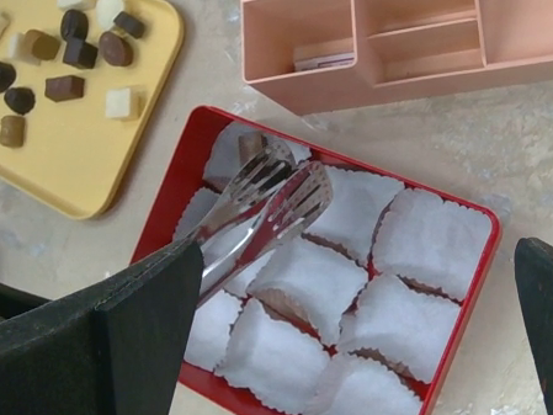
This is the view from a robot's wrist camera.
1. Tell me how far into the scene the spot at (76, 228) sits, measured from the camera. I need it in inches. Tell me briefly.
Approximately 21.4 in.
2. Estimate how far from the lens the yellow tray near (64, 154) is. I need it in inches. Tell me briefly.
Depth: 21.9 in.
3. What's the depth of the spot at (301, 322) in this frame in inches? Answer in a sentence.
Its depth is about 16.4 in.
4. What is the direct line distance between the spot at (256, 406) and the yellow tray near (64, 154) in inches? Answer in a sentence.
My estimate is 12.3 in.
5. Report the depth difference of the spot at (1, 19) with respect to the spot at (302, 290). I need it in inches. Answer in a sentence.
The spot at (1, 19) is 6.7 in farther back.
